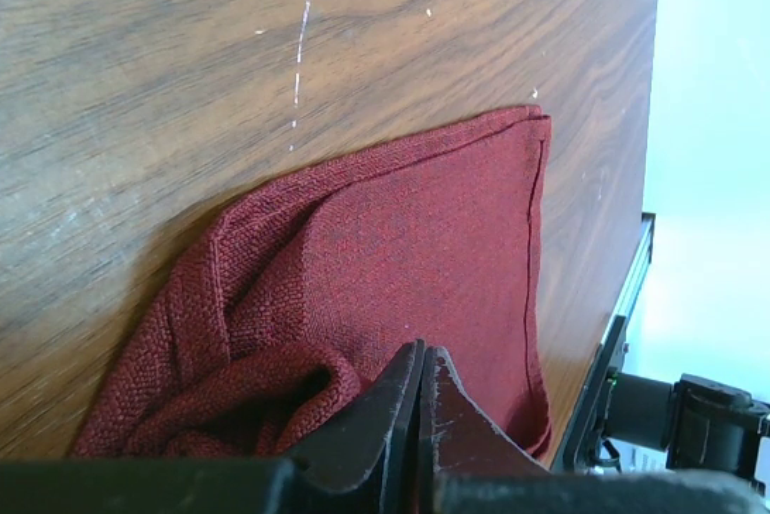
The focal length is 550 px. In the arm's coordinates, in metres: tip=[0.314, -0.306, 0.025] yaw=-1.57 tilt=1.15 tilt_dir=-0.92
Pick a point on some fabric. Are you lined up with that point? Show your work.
Fabric: at (385, 246)
Going straight down, the gripper lands at: (363, 342)
Error right in the picture ≈ 0.012 m
Error up in the picture ≈ 0.026 m
Picture right, in the arm's axes = (cos(yaw), sin(yaw)) = (cos(-1.57), sin(-1.57)) = (0.001, -1.000)
Picture up, in the arm's axes = (-sin(yaw), cos(yaw)) = (1.000, 0.001)
Move = error right × picture right + error up × picture up = 0.012 × (0.001, -1.000) + 0.026 × (1.000, 0.001) = (0.026, -0.012) m
Goal = tip + move = (0.314, -0.306) + (0.026, -0.012) = (0.340, -0.318) m
Length of the move = √(0.026² + (-0.012)²) = 0.029 m
Lined up (within 0.02 m)? 0.029 ≥ 0.02, so no
